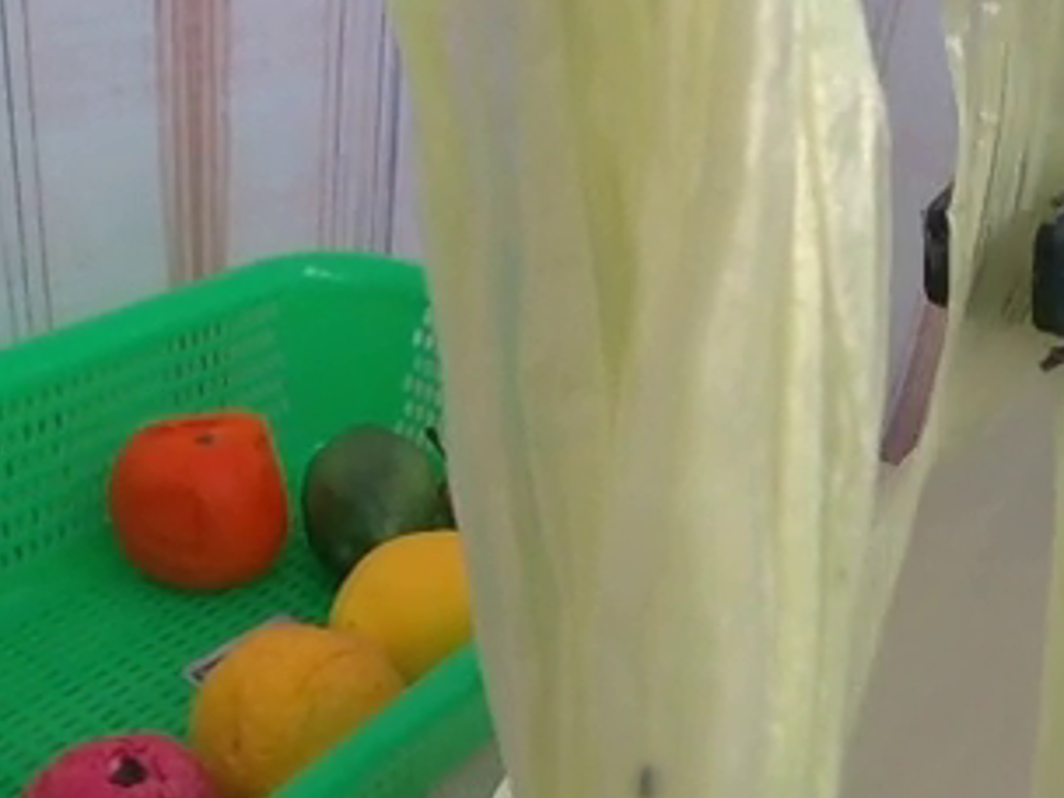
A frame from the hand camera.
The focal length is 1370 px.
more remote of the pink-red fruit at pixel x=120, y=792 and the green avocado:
green avocado
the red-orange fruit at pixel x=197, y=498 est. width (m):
0.07
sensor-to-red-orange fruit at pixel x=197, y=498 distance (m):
0.55
